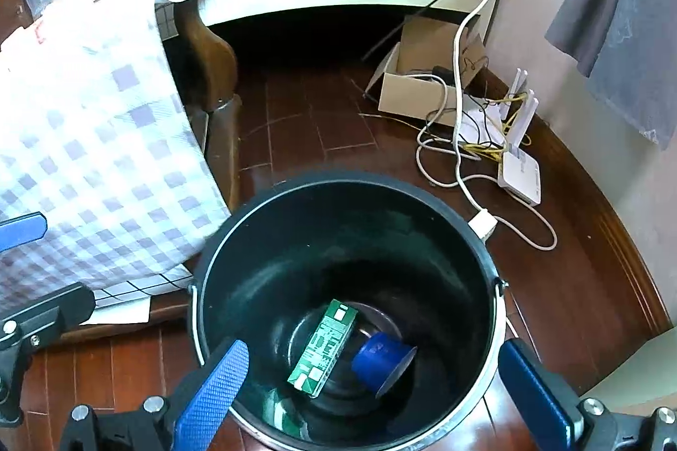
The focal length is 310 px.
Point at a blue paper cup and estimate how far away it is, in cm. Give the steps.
Location: (381, 360)
Opposite edges: (361, 346), (401, 376)
Span in the image = √((401 - 361)² + (376 - 346)²) = 50 px
Real span ≈ 5.9 cm
Depth = focal length · real span / span in the image = 310 · 5.9 / 50 = 36.6 cm
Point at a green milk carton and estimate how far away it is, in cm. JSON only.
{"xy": [323, 352], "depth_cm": 36.6}
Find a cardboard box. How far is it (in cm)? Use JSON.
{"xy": [403, 94], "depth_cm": 65.2}
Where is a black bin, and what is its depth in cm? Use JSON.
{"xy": [348, 189], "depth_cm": 27.6}
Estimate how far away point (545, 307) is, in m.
0.48
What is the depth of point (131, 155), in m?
0.14
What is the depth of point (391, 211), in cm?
29.1
